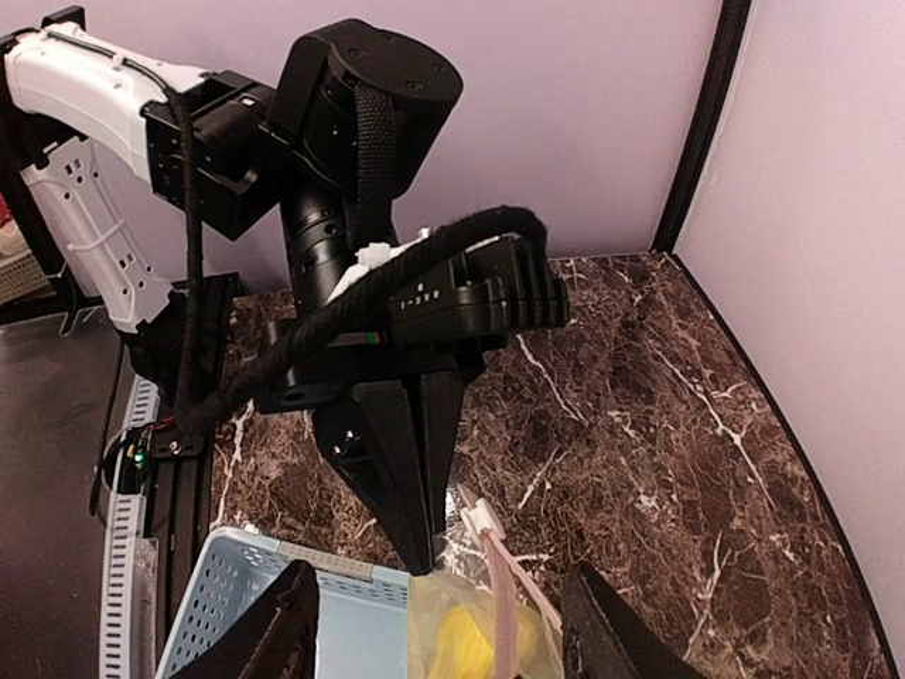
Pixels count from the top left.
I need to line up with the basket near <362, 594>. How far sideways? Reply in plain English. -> 2.7 inches left, approximately.
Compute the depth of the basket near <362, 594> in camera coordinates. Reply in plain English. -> It's roughly 15.3 inches from the lens.
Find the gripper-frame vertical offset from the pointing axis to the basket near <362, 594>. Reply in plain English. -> Go 11.2 inches down.
